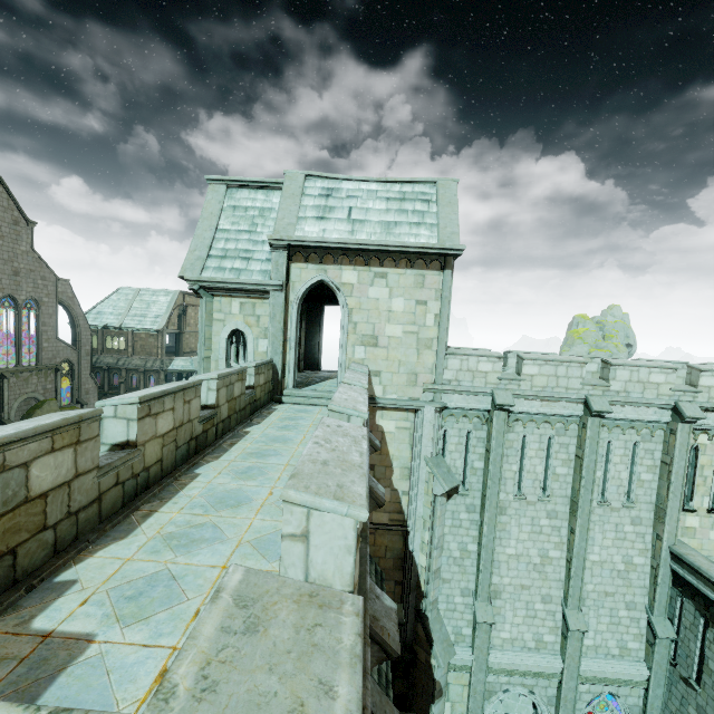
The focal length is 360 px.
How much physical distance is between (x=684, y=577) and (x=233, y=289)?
1913 centimetres

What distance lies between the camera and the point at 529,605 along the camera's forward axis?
1384 cm

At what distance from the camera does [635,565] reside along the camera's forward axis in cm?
1373

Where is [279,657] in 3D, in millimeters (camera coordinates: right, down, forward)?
(-288, 1116, 1325)

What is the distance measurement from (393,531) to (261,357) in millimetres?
8450

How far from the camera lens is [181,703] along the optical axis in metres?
1.10

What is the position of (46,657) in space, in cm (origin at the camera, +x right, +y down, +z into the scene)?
(-253, 244, 290)

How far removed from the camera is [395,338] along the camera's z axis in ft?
43.8

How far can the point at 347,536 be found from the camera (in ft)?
8.48

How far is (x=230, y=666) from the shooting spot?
1.25m

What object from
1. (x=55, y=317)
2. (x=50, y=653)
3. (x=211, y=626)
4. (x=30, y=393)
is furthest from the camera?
(x=55, y=317)

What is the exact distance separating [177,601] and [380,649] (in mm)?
2128

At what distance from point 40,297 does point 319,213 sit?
127ft

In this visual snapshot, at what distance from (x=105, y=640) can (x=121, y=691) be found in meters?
0.57

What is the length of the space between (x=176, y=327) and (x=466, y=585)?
52421mm

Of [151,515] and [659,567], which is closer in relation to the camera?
[151,515]

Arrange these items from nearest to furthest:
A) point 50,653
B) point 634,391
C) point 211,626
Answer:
point 211,626
point 50,653
point 634,391

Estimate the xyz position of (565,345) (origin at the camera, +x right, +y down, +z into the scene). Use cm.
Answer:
(3071, -173, 5269)

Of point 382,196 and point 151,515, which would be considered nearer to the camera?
point 151,515

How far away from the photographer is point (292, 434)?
9.31 m

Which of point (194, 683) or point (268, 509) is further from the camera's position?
point (268, 509)

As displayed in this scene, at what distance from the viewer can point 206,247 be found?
13.6 metres

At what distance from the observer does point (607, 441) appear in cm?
1357
